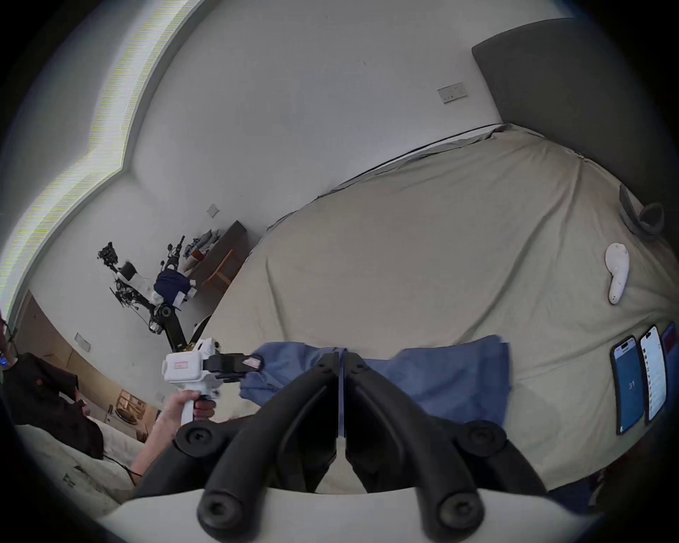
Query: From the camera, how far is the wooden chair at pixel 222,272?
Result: 1517 millimetres
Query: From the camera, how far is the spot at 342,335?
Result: 448 millimetres
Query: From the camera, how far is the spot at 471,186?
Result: 521 millimetres
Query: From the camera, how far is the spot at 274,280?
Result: 871 millimetres
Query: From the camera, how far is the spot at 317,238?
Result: 908 millimetres
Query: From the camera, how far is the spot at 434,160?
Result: 802 millimetres
